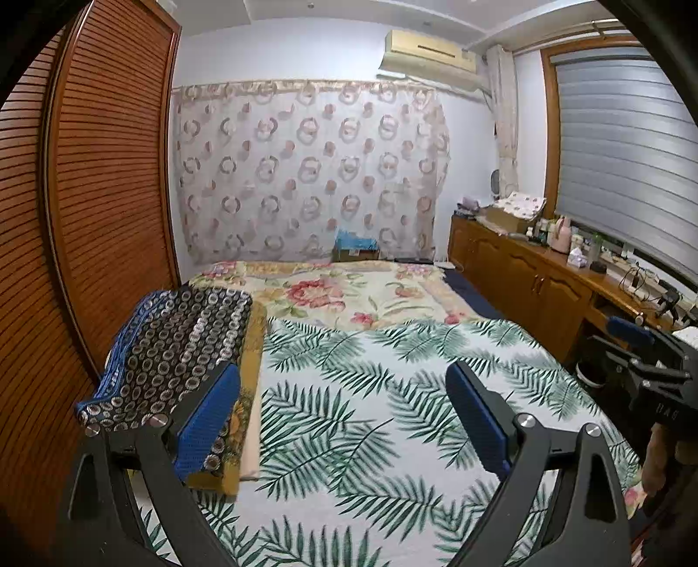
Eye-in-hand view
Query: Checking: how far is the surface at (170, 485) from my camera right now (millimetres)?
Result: 43 mm
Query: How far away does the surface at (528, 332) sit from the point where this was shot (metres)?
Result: 1.407 m
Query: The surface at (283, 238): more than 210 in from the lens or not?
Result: no
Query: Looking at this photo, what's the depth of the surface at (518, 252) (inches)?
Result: 58.4 in
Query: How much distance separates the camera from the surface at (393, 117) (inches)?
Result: 71.7 in
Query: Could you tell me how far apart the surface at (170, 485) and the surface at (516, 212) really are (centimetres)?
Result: 218.0 cm
